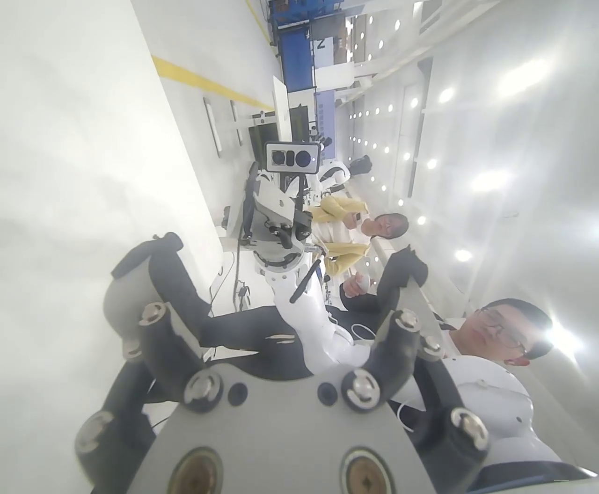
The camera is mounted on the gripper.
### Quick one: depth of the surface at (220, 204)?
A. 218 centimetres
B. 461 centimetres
A

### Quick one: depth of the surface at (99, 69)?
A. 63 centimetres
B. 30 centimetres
B

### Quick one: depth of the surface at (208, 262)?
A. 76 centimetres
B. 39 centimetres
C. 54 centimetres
C

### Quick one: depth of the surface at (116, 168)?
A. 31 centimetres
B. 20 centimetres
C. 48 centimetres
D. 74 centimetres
A

